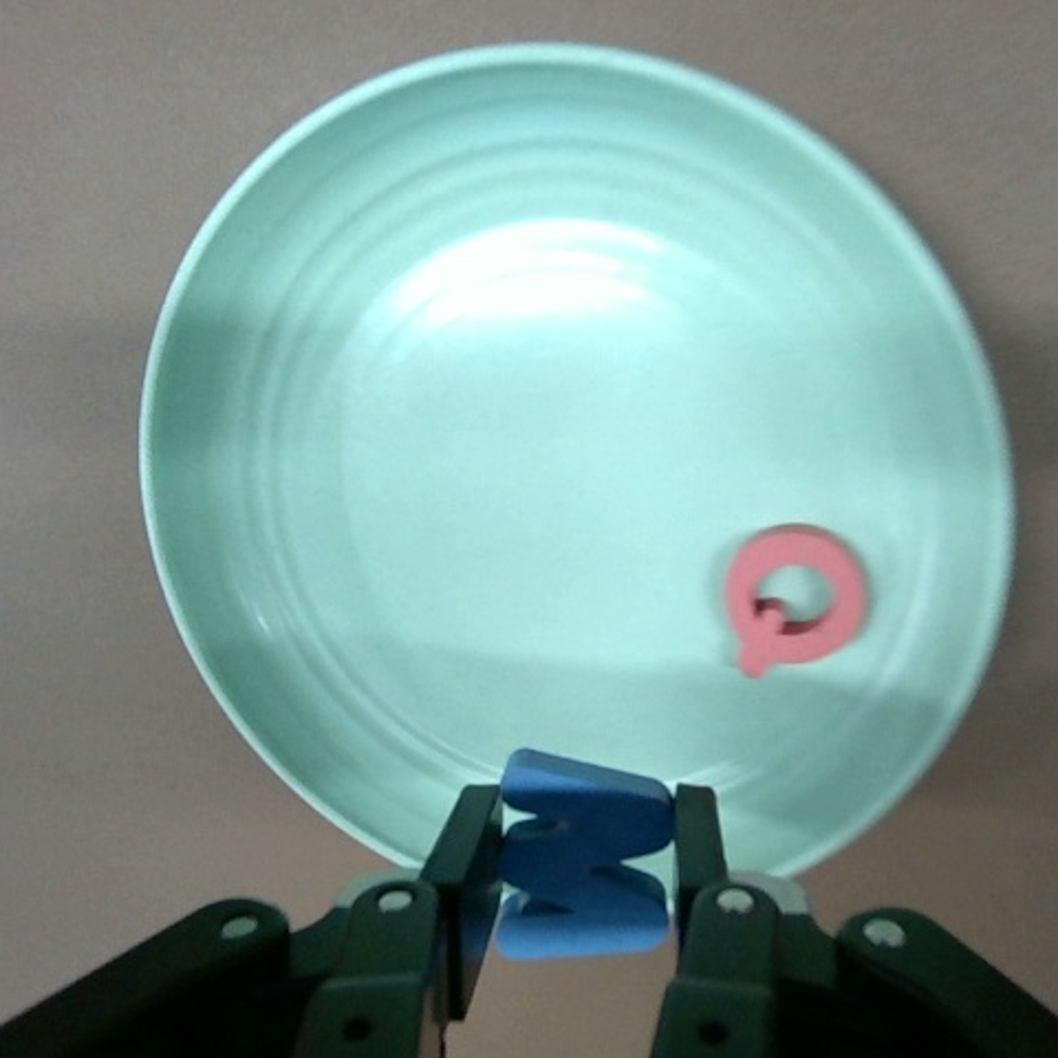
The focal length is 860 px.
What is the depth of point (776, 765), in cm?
21.6
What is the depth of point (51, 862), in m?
0.29
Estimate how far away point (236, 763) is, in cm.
26.0
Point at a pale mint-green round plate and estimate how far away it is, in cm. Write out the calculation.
Pixel: (547, 320)
Edge pixels: (141, 444), (1007, 465)
Size in pixels = √((1007 - 141)² + (465 - 444)²) = 866 px
True size ≈ 19.3 cm
Depth = focal length × true size / size in pixels = 860 × 19.3 / 866 = 19.2 cm
